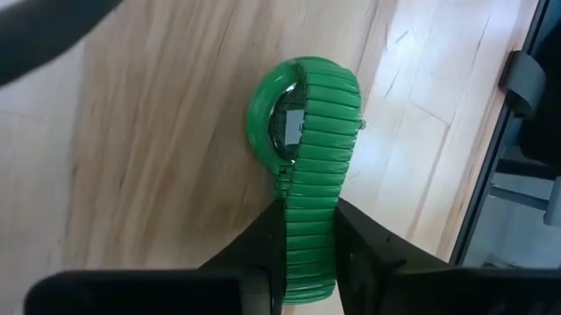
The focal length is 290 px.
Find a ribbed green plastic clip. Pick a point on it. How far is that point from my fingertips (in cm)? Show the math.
Where the fingertips would meet: pixel (308, 209), depth ≈ 11.0 cm
Ribbed green plastic clip: pixel (306, 166), depth ≈ 8.5 cm
Ahead = object depth − fingertip depth = 8.5 − 11.0 = -2.5 cm
Right of the fingertips ≈ -0.3 cm
Down from the fingertips ≈ -1.7 cm
Total distance = √(ahead² + right² + down²) = √((-2.5)² + (-0.3)² + (-1.7)²) = 3.0 cm
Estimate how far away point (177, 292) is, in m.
0.035
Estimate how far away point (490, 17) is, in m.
0.165
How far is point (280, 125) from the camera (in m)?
0.094
